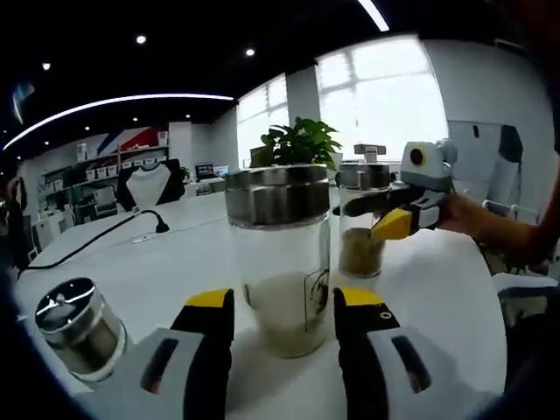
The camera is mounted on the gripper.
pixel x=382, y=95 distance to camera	1724 mm
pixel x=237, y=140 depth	3980 mm
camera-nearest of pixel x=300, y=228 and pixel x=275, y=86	Pixel x=300, y=228
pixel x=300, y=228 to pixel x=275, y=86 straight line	3636 mm
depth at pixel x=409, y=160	206 mm
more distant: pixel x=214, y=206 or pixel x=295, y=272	Pixel x=214, y=206
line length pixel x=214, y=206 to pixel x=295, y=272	652 mm
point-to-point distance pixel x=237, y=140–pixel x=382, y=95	3242 mm
